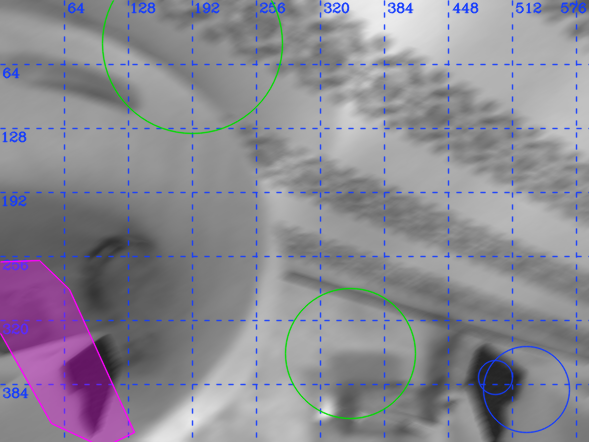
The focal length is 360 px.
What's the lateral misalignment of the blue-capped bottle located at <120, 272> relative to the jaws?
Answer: Left 6.7 inches.
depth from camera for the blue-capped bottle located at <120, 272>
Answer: 14.0 inches.
